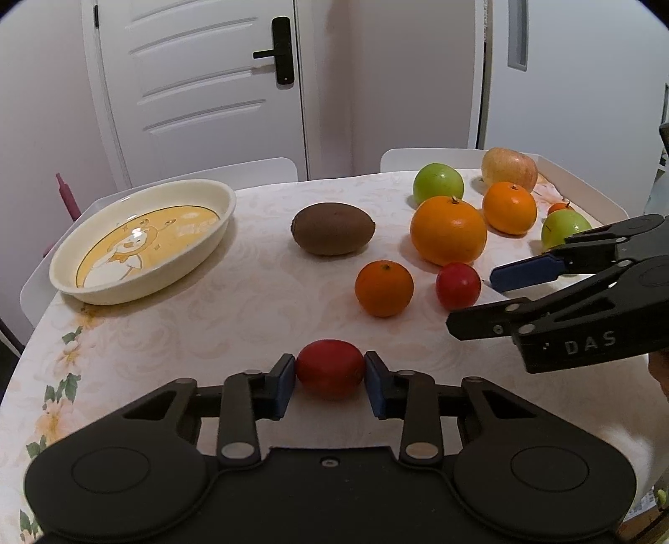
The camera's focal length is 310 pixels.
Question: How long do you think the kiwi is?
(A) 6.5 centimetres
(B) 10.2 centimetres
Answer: (A)

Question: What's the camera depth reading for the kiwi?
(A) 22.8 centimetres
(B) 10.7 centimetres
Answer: (A)

